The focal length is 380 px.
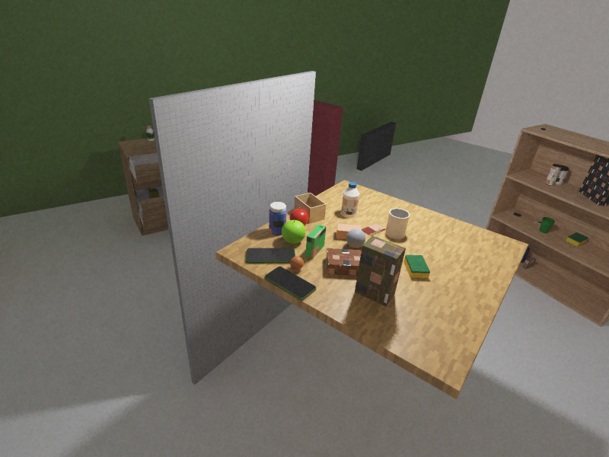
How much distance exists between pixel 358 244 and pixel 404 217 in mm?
240

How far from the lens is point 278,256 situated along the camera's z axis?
4.073ft

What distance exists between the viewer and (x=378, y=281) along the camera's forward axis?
3.466ft

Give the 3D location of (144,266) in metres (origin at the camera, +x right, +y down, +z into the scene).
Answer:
(-1.072, 0.257, 2.542)

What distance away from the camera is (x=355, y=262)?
1.187 meters

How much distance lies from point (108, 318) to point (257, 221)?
1109 mm

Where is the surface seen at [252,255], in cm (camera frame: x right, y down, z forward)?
(-17.0, 8.8, 123.6)

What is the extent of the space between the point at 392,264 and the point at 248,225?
0.851 meters

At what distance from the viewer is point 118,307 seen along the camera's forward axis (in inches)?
87.17

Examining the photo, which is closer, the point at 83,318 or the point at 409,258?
the point at 409,258

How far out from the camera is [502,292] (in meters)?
1.166

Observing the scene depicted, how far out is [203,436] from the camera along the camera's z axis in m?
1.606

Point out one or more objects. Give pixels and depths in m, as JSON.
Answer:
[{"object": "jar", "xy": [277, 217], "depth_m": 1.318}, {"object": "sponge", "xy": [416, 266], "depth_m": 1.204}, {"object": "bin", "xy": [311, 201], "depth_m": 1.521}, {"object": "ball", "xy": [355, 238], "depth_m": 1.281}]

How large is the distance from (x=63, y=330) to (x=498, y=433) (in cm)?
222.0

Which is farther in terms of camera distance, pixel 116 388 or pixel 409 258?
pixel 116 388

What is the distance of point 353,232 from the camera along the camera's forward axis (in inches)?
50.77

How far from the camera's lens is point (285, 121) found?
1.646 m

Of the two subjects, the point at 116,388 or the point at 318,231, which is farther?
the point at 116,388
